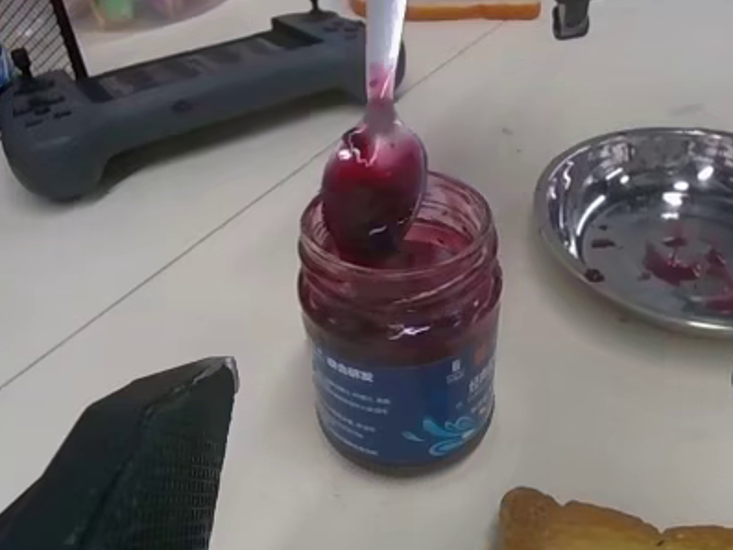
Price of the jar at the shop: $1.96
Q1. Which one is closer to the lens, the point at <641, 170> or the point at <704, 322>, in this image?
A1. point at <704, 322>

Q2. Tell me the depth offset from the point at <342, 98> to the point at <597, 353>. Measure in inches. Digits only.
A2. -7.2

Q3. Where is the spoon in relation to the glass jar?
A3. The spoon is dipping into the open top of the glass jar.

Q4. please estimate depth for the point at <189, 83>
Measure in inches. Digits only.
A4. 15.1

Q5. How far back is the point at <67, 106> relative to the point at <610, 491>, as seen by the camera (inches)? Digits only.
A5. 6.1

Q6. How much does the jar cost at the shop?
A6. $1.96

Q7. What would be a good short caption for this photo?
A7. Scooping dark red jam from a jar

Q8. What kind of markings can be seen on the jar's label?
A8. The blue label has pale printed characters and a light blue swirling splash design.

